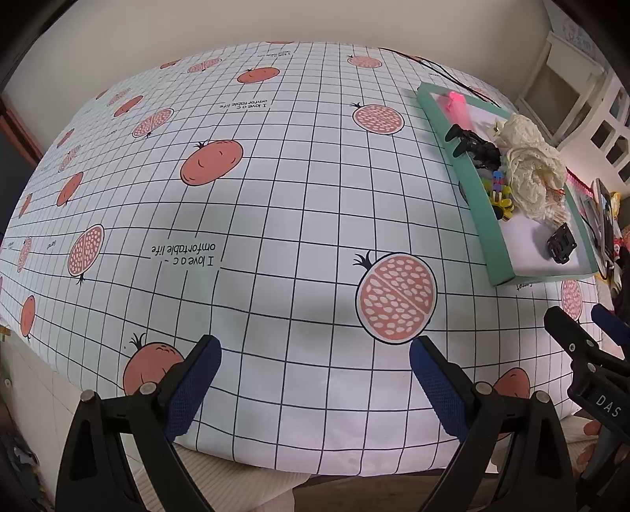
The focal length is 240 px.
**Now determine: the surface at (426, 85) or the surface at (419, 316), which is farther from the camera?**
surface at (426, 85)

**At what distance from the camera does the surface at (359, 460) appear? Use mm. Digits only.**
127

**What's the depth to the surface at (211, 415)? Use mm. Digits only.**
137

**The surface at (217, 140) is how far from the camera? Use mm. Digits only.**
226

